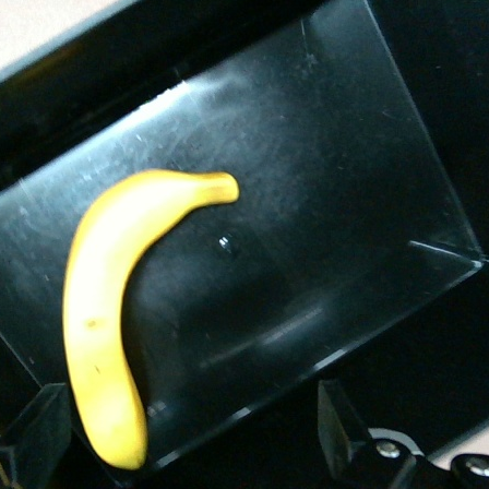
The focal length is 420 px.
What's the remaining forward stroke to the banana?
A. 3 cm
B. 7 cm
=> B
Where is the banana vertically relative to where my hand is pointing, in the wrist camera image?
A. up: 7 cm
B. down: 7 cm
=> A
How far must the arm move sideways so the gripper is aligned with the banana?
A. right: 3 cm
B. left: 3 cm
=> B
